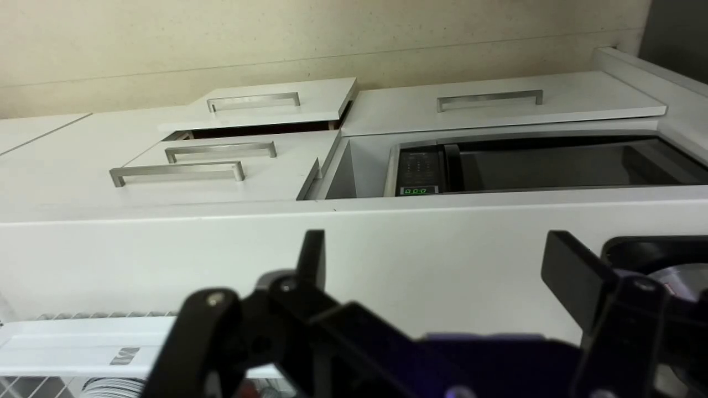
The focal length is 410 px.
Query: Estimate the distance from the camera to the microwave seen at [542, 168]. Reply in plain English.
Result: From the viewpoint of this photo, the microwave seen at [542, 168] is 77.7 centimetres away.
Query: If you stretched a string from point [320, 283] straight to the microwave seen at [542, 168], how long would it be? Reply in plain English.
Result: Straight-line distance, point [320, 283] to the microwave seen at [542, 168]: 74.4 centimetres.
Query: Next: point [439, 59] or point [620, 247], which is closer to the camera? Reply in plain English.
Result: Point [439, 59] and point [620, 247] differ in depth, and the closer of them is point [620, 247].
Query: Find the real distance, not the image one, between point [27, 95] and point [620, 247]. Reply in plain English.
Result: Taking depth into account, point [27, 95] and point [620, 247] are 202.6 centimetres apart.
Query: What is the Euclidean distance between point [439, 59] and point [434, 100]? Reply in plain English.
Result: As the crow flies, point [439, 59] to point [434, 100] is 31.3 centimetres.
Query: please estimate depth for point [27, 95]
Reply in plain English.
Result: From the viewpoint of this photo, point [27, 95] is 161.1 centimetres away.
